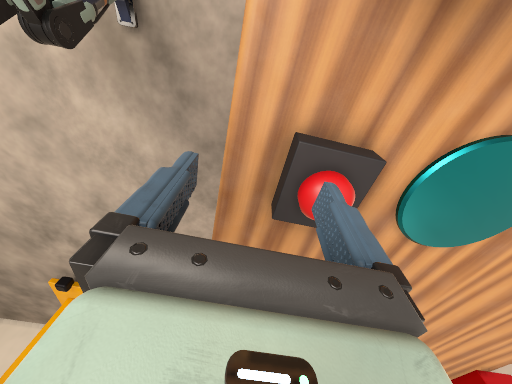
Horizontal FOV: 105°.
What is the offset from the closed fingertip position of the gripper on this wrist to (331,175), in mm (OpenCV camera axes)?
(78, -11, 58)

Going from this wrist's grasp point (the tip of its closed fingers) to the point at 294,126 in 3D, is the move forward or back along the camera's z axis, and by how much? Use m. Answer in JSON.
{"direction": "forward", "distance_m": 0.077}

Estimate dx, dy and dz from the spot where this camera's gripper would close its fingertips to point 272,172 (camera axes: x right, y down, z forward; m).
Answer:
(0.020, -0.019, 0.110)

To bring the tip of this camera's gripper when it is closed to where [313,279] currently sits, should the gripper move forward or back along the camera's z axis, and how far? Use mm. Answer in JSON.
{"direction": "back", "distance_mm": 91}

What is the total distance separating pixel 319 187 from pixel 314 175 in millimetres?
19

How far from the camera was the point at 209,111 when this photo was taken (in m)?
0.986

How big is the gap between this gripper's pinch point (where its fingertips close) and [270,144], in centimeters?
10.4

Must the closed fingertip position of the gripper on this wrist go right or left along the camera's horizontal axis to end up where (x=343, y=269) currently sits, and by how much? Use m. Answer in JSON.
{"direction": "right", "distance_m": 0.028}

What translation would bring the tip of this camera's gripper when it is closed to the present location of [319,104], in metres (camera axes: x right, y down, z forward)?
(0.067, -0.089, 0.063)

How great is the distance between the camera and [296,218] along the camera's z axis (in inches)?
10.23

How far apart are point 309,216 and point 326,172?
54mm

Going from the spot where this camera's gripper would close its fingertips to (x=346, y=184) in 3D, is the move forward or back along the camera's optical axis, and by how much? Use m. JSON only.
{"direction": "forward", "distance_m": 0.055}

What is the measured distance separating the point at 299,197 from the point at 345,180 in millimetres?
52

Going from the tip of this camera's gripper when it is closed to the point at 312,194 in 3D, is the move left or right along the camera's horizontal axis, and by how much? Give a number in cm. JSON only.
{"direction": "right", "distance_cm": 5.8}

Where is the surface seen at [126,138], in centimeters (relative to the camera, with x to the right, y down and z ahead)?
(-71.0, -29.3, 108.0)

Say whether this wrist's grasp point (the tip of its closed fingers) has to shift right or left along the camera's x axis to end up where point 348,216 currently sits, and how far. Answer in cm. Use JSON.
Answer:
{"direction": "right", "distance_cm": 5.1}

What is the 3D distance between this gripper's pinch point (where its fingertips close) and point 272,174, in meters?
0.115

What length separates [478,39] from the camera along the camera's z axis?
0.594ft

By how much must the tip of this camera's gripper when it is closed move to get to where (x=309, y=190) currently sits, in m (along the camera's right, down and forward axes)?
(0.055, 0.005, 0.060)

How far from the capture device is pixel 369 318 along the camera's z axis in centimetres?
5.6
